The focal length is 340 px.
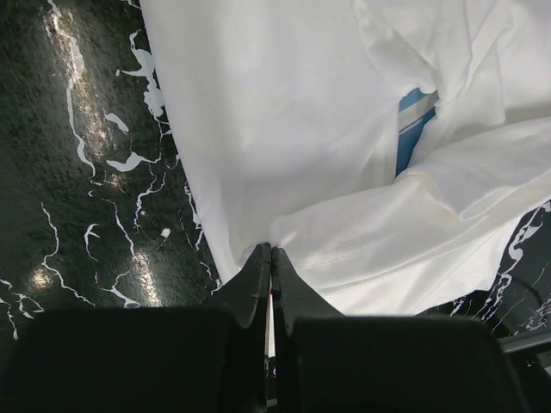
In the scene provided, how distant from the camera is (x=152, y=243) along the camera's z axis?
194 mm

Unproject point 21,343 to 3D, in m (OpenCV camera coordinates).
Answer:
(-0.025, 0.013, 0.032)

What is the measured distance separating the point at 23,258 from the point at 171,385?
19.6 cm

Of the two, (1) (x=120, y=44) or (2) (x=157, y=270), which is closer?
(1) (x=120, y=44)

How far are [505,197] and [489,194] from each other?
2.0 cm

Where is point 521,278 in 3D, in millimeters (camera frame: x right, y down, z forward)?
(253, 71, 344)

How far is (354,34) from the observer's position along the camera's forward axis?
14.2 centimetres

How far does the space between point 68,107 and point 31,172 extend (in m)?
0.038

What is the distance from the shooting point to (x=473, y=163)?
0.169m

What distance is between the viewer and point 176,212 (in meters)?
0.186

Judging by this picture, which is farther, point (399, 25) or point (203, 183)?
point (203, 183)

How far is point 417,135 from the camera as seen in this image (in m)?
0.179

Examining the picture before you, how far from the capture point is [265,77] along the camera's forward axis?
143mm

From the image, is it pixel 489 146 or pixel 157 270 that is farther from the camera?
pixel 157 270

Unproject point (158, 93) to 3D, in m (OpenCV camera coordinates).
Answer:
(-0.052, -0.051, 0.146)

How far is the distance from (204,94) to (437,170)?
120mm

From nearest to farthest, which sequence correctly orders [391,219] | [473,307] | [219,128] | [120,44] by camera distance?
[120,44], [219,128], [391,219], [473,307]

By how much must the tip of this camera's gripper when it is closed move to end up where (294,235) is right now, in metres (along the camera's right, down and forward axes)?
(0.010, -0.007, 0.013)

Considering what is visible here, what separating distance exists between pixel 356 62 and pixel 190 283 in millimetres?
165

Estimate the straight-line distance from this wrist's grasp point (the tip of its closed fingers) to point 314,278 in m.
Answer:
0.034

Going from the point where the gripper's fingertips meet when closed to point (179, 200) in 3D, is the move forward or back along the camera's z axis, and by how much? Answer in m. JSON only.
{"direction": "forward", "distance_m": 0.032}

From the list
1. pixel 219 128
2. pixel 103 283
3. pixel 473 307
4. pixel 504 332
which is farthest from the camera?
pixel 504 332

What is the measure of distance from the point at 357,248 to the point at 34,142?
15.8 centimetres

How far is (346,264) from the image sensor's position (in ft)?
0.570

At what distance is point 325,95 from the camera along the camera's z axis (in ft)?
0.505

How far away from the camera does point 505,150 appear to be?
175 millimetres

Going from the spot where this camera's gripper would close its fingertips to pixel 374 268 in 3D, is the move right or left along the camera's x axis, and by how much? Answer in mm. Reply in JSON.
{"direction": "right", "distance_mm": 53}
